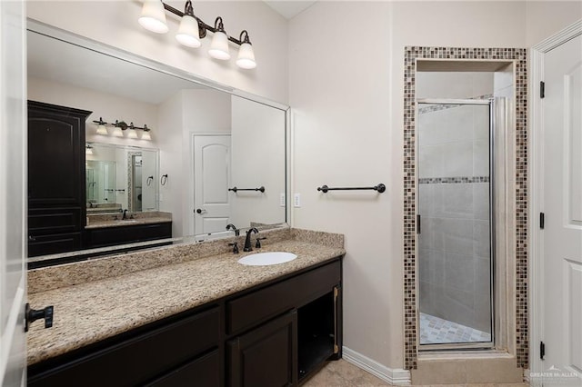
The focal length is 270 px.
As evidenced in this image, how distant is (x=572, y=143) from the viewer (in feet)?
4.99

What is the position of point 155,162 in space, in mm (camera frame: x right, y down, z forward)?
(-798, -184, 1568)

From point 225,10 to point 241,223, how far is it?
152 cm

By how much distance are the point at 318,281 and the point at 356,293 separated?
378mm

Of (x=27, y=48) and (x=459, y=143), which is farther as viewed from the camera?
(x=459, y=143)

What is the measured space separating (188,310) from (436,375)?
1.68 meters

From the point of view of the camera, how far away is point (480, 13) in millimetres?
1749

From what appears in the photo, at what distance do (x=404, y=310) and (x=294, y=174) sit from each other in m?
1.31

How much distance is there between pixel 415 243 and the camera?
1.78 meters

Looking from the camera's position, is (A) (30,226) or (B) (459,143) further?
(B) (459,143)

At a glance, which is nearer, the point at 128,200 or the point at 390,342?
the point at 128,200

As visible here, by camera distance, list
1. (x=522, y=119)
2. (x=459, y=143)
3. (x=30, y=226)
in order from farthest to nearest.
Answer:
(x=459, y=143), (x=522, y=119), (x=30, y=226)

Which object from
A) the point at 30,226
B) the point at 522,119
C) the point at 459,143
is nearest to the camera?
the point at 30,226

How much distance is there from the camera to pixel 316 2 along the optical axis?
2156 mm

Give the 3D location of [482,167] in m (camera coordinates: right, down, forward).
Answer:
(1.45, -0.20, 2.03)

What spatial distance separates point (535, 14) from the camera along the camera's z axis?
5.58ft

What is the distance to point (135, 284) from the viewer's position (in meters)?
1.24

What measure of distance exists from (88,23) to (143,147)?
2.01 feet

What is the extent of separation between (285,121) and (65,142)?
157cm

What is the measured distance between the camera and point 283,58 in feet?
7.59

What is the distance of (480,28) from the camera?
175 centimetres

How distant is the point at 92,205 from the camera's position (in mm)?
1331

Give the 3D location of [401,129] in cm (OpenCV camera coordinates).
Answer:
(73, -43, 177)
